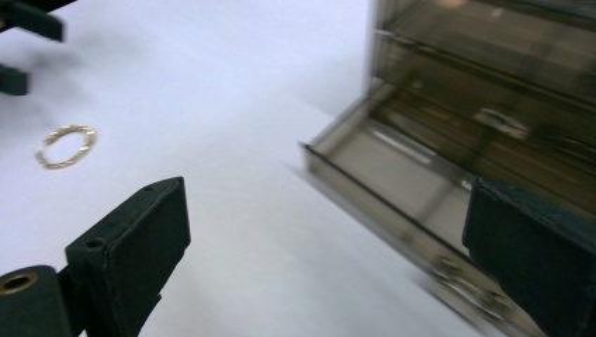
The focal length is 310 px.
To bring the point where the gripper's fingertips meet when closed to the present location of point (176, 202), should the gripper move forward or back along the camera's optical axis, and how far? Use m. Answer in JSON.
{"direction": "back", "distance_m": 0.029}

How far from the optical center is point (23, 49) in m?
0.36

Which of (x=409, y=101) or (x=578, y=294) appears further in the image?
(x=409, y=101)

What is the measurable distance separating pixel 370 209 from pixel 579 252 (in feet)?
0.38

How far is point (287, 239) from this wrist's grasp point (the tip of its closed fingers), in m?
0.08

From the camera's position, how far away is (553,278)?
6.7 centimetres

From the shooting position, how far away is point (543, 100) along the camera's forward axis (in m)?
0.14

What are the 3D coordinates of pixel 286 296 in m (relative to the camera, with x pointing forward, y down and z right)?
(0.165, 0.070, -0.006)

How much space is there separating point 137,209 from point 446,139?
0.628ft

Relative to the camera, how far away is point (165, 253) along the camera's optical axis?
0.08 meters

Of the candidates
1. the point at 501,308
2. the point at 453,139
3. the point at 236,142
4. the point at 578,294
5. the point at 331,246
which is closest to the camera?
the point at 578,294

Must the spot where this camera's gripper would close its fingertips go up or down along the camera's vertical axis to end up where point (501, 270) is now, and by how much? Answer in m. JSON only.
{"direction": "down", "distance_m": 0.021}

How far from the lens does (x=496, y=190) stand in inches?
3.27

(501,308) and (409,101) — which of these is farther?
(409,101)

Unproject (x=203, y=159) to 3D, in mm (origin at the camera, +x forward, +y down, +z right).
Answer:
(227, -7, -70)

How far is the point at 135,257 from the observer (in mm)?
66

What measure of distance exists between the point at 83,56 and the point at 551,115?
41.3 centimetres

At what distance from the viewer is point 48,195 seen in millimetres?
223

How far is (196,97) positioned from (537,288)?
0.26 m

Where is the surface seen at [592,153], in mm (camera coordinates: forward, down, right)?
(133, -6, 129)

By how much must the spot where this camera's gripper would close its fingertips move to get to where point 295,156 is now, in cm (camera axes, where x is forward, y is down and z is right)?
(10.7, -1.5, -1.0)

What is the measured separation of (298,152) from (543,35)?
5.72 inches

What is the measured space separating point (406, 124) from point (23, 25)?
14.57 inches

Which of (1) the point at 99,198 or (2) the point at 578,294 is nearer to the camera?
(2) the point at 578,294

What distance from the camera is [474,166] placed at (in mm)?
193

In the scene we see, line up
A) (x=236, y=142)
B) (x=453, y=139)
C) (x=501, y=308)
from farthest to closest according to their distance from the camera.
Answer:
(x=236, y=142) → (x=453, y=139) → (x=501, y=308)

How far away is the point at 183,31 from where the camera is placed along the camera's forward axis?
339 mm
